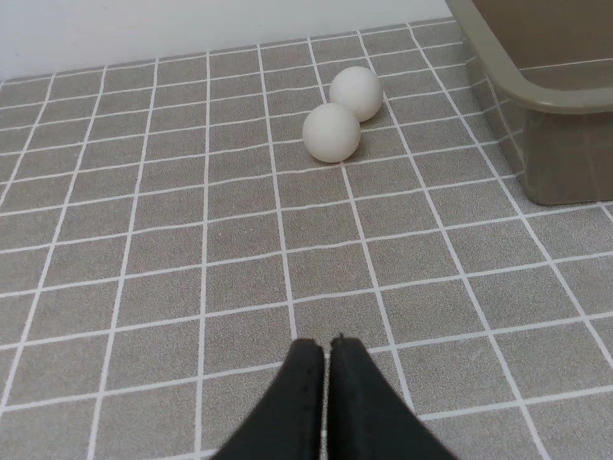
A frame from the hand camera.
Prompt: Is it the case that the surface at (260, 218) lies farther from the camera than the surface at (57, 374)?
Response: yes

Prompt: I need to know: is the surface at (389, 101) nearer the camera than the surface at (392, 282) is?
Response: no

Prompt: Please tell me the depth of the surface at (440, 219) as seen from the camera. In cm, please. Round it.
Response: about 35 cm

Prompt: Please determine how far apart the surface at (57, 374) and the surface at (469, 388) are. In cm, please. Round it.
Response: about 20 cm

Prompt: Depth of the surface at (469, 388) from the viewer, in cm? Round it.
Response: about 26 cm

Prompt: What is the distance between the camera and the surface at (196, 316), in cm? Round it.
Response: about 31 cm

